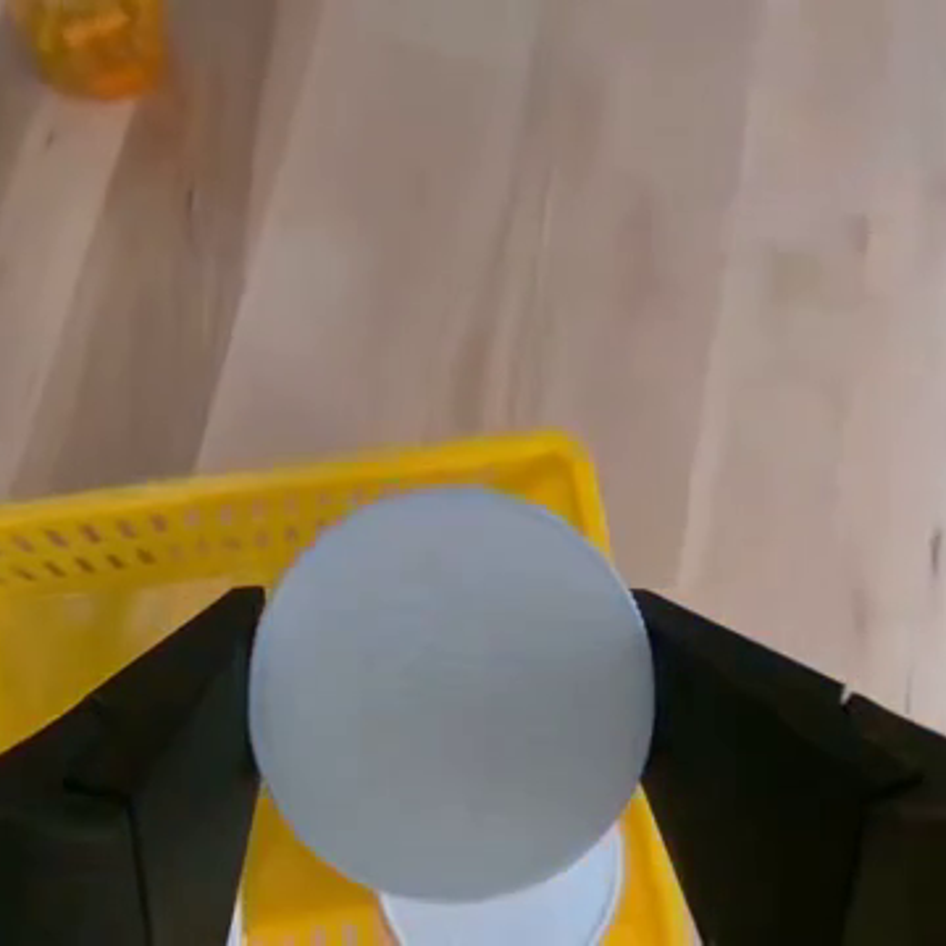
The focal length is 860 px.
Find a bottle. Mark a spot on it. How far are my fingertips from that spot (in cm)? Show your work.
Where the fingertips would meet: pixel (456, 622), depth ≈ 10.9 cm
Bottle: pixel (103, 43), depth ≈ 22.9 cm
Ahead = object depth - fingertip depth = 22.9 - 10.9 = 12.0 cm
Right of the fingertips ≈ -8.3 cm
Down from the fingertips ≈ -13.5 cm
Distance = √(ahead² + right² + down²) = √(12.0² + (-8.3)² + (-13.5)²) = 19.9 cm
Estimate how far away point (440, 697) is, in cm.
8.8
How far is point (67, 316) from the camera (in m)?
0.228
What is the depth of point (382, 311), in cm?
23.8
